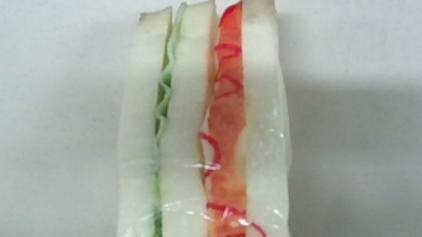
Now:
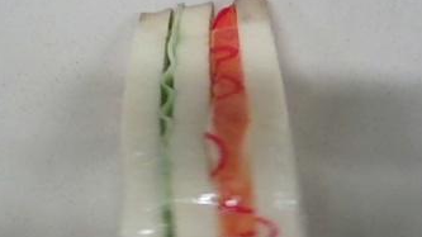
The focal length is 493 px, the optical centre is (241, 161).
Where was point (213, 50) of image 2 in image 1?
moved
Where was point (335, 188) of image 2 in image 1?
[341, 201]
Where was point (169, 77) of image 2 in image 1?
moved
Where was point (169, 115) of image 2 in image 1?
moved
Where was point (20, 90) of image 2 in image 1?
[61, 131]
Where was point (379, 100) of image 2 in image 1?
[376, 122]
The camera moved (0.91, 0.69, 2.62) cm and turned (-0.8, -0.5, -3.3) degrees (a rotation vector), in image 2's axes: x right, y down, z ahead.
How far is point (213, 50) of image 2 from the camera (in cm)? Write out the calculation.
Same point in image 1: it moved, so can't triangulate
Depth by eye ~ 15.8 cm
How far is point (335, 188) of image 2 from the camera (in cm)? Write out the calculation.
Same point in image 1: (341, 201)
Lens distortion: small
Corrected for the turn = (341, 201) rotated by (0.8, 0.5, 3.3) degrees = (343, 200)
Shift in y = 200 - 188 = 12 px
Pixels from centre = 200 - 161 = 39 px
Depth = (focal length * move down - pixels from centre * move ahead) / shift = (493 * 0.69 - 39 * 2.62) / 12 = (340.17 - 102.18) / 12 = 237.99 / 12 = 19.8 cm
